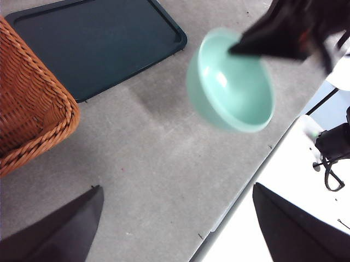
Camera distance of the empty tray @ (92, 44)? 39.6 centimetres.
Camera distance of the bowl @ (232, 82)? 36.7 centimetres.
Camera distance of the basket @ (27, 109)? 30.9 centimetres.
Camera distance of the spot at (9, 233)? 26.2 centimetres.
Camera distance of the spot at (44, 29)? 37.0 centimetres.
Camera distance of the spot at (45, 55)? 35.5 centimetres.
